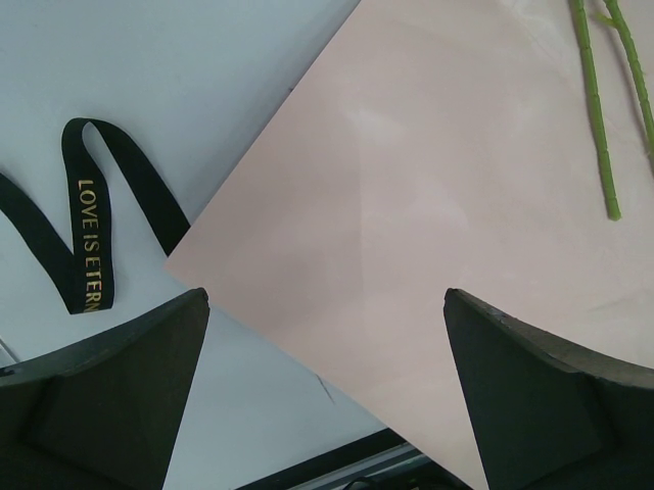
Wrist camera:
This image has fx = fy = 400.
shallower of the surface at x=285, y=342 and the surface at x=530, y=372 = surface at x=530, y=372
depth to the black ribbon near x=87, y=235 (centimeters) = 27.5
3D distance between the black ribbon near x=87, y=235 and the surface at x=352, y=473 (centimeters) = 28.7
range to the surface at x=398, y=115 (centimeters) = 26.2
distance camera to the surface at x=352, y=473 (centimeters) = 34.8
